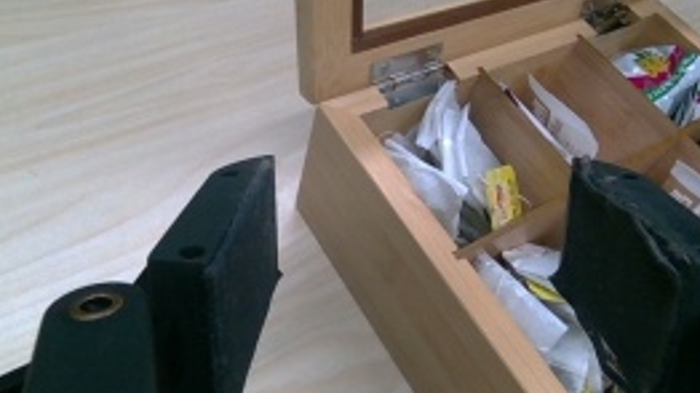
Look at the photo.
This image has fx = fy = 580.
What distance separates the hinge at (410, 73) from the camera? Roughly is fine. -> Depth: 0.25 m.
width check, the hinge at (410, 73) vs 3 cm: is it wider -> No.
